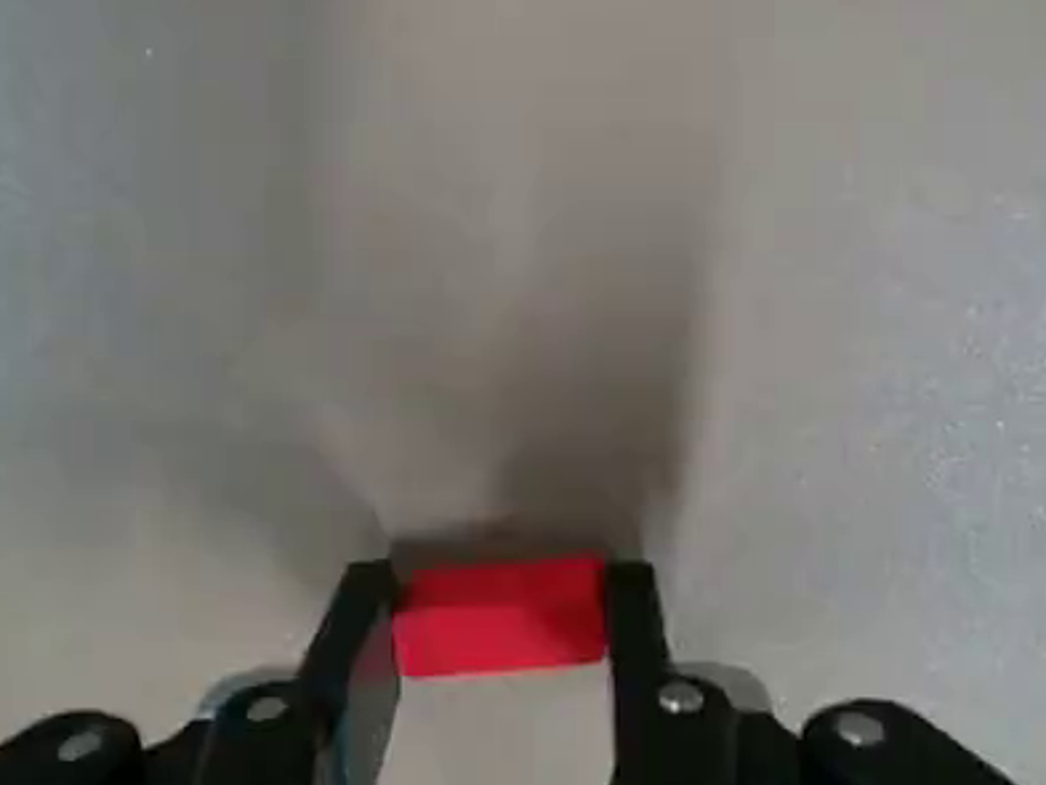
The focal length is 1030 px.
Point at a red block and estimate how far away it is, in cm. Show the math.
Location: (523, 616)
Edges: (496, 565), (503, 669)
Size in pixels = sqrt((503 - 496)^2 + (669 - 565)^2) = 104 px
Physical size: about 1.5 cm
Depth = focal length * physical size / size in pixels = 1030 * 1.5 / 104 = 14.9 cm
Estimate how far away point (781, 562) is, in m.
0.157
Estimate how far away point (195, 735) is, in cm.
10.9
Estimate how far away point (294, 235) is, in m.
0.151
